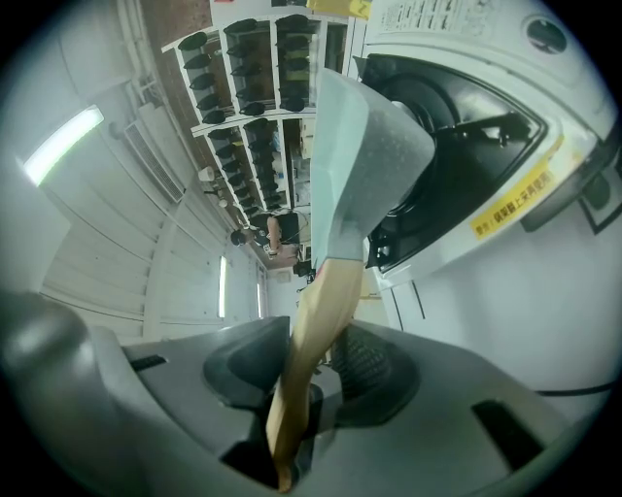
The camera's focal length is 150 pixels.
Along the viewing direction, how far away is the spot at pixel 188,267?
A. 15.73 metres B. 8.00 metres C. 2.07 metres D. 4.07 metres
C.
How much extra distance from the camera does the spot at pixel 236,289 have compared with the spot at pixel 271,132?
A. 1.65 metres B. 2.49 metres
B.
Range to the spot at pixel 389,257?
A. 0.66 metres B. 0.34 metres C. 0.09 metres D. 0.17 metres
D.
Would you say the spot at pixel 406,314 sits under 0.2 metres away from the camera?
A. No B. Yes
A.
